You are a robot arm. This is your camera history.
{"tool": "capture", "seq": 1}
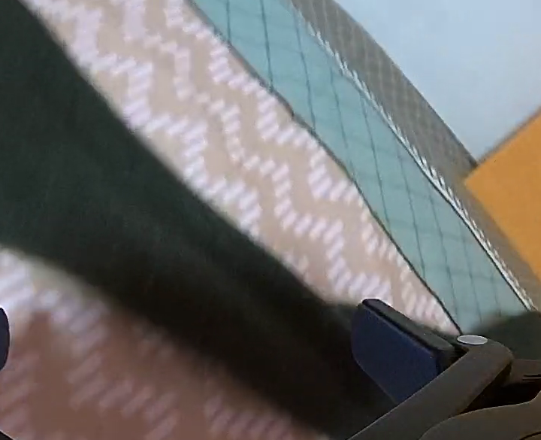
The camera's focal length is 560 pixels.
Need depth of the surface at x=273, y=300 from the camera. 0.244 meters
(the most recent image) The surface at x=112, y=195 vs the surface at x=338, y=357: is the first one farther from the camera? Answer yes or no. No
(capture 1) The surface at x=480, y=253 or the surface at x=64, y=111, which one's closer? The surface at x=64, y=111
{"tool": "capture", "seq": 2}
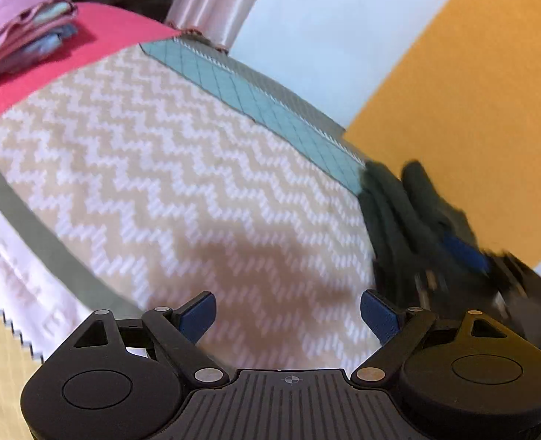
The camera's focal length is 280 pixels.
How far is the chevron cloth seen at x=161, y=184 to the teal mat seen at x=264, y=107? 0.227 meters
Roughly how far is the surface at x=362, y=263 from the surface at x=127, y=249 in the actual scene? 0.234 meters
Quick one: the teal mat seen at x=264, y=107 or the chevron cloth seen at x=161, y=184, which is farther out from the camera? The teal mat
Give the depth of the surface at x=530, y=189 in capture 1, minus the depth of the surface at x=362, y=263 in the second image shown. 0.118 meters
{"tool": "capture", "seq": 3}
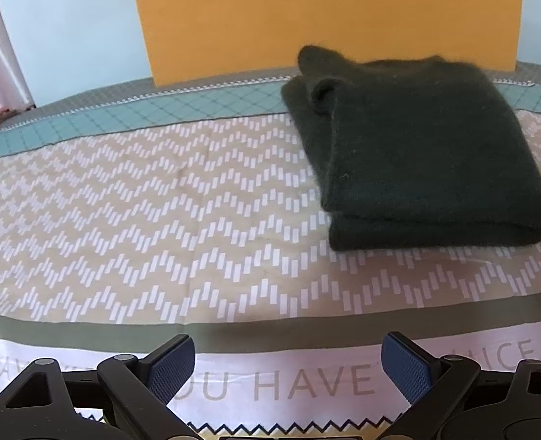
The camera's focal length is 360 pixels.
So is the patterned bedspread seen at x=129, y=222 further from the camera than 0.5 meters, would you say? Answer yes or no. No
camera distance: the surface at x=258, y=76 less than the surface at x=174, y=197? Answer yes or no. No
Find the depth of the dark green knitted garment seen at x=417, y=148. 0.238 meters
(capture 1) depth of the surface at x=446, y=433 0.070 meters
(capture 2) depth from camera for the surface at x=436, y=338 0.078 meters
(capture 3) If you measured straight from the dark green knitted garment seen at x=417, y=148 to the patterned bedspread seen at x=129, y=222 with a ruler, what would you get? 0.248 meters
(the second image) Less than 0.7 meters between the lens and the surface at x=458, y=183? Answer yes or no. Yes
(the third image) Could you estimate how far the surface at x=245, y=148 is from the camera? 0.368 meters
